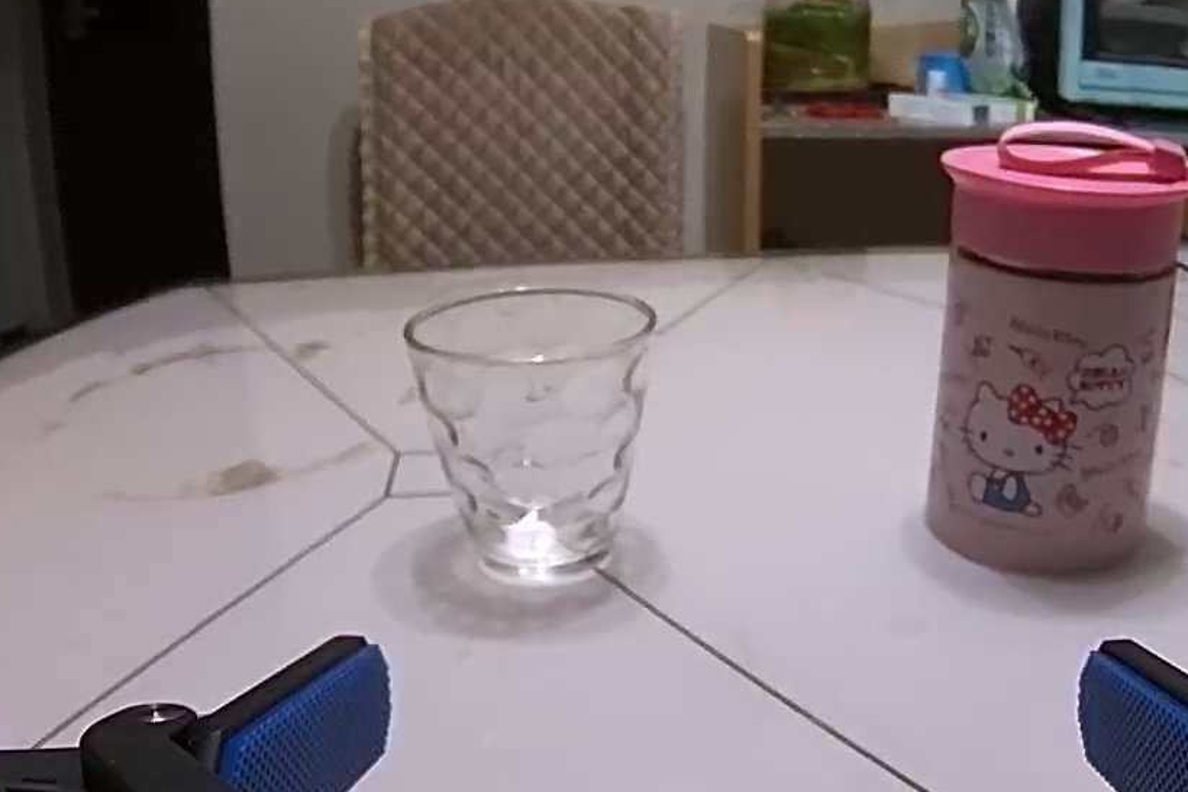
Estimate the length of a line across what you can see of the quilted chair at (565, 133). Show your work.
Actual size ≈ 42.3 cm
Opposite edges: (358, 133), (685, 133)
Size in pixels = 685 - 358 = 327 px
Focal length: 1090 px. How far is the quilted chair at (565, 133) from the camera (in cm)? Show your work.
Distance = focal length * actual size / size in pixels = 1090 * 42.3 / 327 = 141.0 cm
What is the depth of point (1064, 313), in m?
0.341
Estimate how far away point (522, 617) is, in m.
0.348
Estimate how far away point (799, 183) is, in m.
1.446
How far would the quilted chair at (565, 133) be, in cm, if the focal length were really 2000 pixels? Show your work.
Distance = focal length * actual size / size in pixels = 2000 * 42.3 / 327 = 258.7 cm
